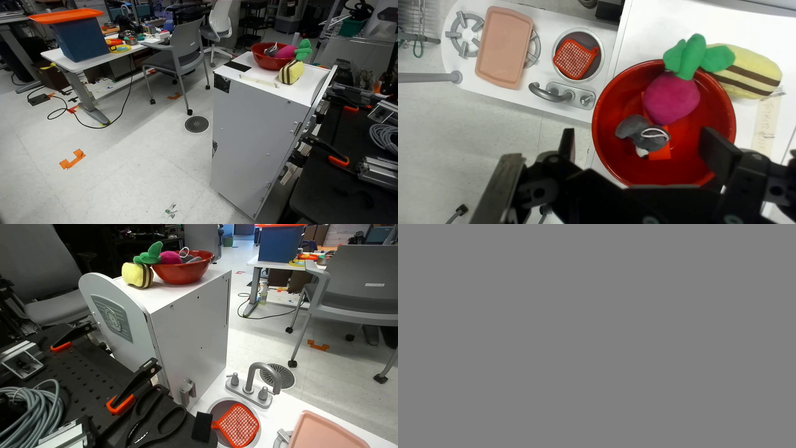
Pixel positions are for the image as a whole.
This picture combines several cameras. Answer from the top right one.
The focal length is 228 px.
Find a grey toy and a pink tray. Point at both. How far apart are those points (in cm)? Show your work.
Grey toy: at (651, 141), depth ≈ 27.3 cm
Pink tray: at (503, 48), depth ≈ 70.6 cm
Difference in the image plane ≈ 42.1 cm
Depth difference = 70.6 - 27.3 = 43.3 cm
Total distance = √(difference in the image plane² + depth difference²) = √(42.1² + 43.3²) = 60.4 cm
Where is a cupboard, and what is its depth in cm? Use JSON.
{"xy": [656, 28], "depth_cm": 29.9}
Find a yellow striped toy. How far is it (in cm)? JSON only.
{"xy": [758, 72], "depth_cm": 24.8}
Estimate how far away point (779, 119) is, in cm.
29.2
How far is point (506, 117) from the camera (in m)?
1.289
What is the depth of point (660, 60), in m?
0.256
